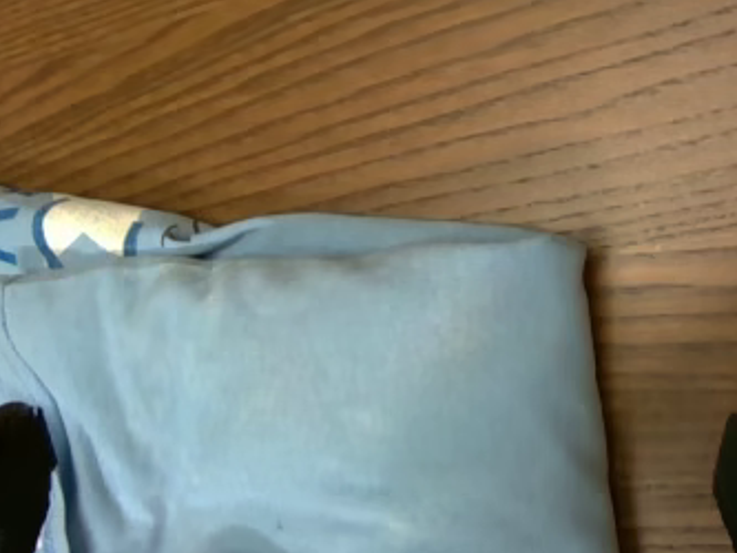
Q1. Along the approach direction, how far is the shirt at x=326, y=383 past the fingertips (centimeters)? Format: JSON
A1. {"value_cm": 11.4}

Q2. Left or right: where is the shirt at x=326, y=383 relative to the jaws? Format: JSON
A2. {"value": "left"}

